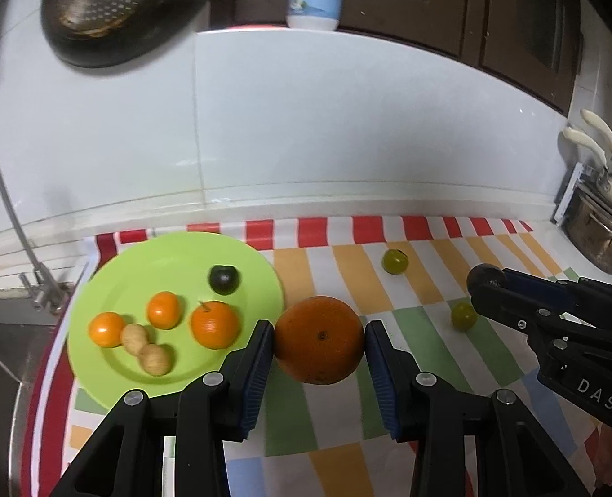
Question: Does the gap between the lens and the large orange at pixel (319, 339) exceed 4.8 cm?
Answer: yes

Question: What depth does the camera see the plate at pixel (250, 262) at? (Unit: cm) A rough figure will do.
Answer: 28 cm, roughly.

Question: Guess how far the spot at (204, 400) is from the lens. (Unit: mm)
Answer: It's about 64 mm away.

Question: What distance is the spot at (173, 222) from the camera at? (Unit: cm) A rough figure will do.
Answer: Depth: 31 cm.

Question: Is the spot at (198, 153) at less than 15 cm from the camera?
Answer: no

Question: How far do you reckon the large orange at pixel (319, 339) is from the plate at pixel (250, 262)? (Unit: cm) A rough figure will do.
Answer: ~18 cm

